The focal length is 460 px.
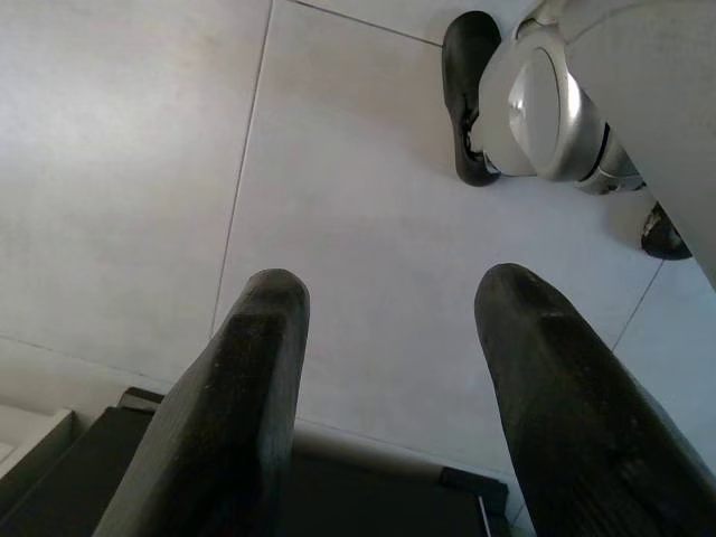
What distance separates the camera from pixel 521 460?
0.078 metres

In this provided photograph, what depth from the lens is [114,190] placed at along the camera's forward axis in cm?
62.4

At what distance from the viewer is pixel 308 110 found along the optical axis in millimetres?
575

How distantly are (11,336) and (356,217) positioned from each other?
588 mm

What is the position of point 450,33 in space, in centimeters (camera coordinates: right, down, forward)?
(10.2, -27.2, 52.5)

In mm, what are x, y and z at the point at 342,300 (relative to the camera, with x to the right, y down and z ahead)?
(-28, 49, 670)

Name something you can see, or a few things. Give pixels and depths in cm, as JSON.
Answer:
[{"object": "silver leg joint", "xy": [547, 106], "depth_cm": 23.3}]

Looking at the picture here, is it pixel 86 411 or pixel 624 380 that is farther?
pixel 86 411

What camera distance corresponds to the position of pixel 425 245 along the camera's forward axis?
631 millimetres

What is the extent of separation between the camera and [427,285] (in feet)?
2.137

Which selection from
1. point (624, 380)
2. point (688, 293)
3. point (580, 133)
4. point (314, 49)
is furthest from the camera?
point (688, 293)

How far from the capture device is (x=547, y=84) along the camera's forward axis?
0.755ft

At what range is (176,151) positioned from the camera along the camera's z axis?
1.967 feet

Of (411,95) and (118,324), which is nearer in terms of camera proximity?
(411,95)

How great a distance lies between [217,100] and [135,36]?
119 mm

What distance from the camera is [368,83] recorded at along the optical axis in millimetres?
558

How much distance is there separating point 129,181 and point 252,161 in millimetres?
175

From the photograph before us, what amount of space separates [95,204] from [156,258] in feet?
0.359
